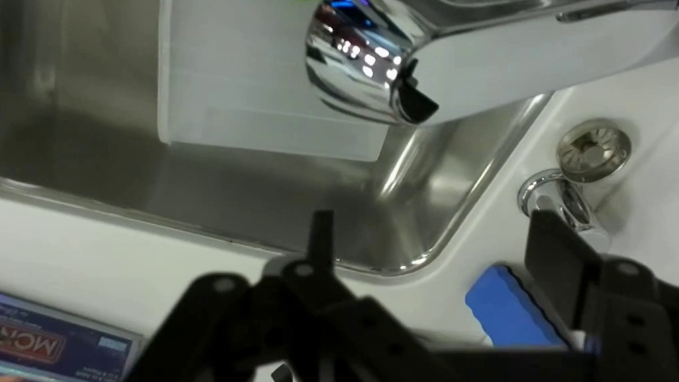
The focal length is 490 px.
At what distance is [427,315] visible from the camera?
0.549m

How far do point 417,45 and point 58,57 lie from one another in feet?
1.389

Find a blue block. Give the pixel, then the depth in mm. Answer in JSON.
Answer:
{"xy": [508, 308], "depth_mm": 462}

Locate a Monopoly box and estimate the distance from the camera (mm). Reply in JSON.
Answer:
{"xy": [7, 335], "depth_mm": 443}

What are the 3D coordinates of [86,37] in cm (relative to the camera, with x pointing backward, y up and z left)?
(-45.4, 14.3, 23.4)

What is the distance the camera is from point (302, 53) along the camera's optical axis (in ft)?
1.354

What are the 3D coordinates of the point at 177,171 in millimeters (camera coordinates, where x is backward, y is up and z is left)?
(-513, 20, 169)

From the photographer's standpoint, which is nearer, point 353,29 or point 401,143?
point 353,29

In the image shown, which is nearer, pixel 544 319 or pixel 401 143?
pixel 544 319

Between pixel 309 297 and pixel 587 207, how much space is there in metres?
0.357

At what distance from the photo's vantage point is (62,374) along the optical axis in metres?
0.446

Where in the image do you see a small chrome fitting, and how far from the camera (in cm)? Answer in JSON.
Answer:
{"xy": [558, 200], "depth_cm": 40.3}

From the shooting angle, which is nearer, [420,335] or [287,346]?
[287,346]

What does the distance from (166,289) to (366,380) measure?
0.454 metres

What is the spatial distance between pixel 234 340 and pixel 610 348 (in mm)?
75

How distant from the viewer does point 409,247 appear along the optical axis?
1.720ft

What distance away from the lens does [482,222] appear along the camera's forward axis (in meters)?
0.458

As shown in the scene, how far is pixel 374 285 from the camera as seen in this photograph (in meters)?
0.510

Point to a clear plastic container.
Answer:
(242,67)

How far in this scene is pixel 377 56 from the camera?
15.3 cm

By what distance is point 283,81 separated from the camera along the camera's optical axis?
42.3 cm
